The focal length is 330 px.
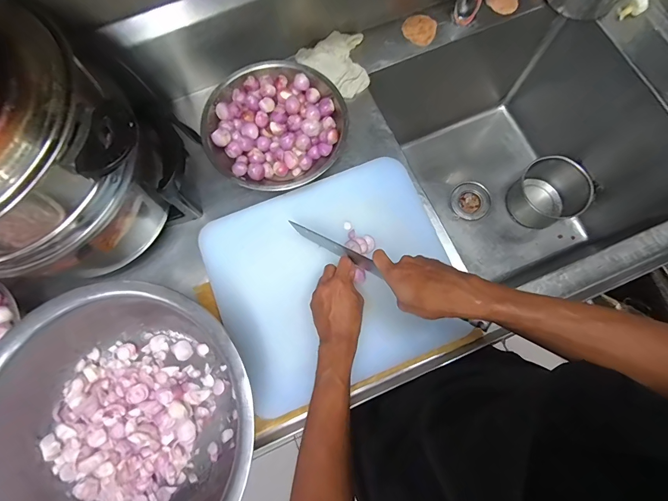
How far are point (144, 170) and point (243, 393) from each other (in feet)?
1.276

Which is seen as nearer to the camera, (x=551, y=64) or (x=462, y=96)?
(x=551, y=64)

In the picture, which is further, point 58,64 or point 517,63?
point 517,63

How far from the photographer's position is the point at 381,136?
66.0cm

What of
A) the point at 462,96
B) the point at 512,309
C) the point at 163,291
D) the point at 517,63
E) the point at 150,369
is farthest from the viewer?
the point at 462,96

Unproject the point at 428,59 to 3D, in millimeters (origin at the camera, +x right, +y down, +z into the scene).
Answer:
(288, -586, 1027)

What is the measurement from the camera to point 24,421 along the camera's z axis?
0.485 m

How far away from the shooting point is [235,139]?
2.067 ft

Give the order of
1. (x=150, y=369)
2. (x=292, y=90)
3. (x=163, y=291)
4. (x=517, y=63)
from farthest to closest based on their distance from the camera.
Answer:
(x=517, y=63)
(x=292, y=90)
(x=150, y=369)
(x=163, y=291)

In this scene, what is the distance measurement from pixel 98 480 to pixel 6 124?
498 millimetres

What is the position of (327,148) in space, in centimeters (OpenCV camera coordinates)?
(-1.3, -19.0, 62.2)

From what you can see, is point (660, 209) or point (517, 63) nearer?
point (660, 209)

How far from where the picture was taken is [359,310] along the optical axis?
0.478 metres

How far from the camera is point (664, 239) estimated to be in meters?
0.588

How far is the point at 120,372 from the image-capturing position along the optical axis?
1.779 ft

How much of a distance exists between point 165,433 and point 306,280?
32.2cm

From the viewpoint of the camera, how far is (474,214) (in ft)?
3.292

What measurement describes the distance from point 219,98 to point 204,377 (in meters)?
0.490

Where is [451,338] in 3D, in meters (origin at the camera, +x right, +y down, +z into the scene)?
(0.197, 0.147, 0.561)

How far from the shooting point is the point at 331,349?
1.465 feet

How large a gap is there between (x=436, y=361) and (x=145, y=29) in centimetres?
72.8

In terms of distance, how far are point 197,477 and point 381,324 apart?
36.7cm

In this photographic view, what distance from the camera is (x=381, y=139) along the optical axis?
657 mm
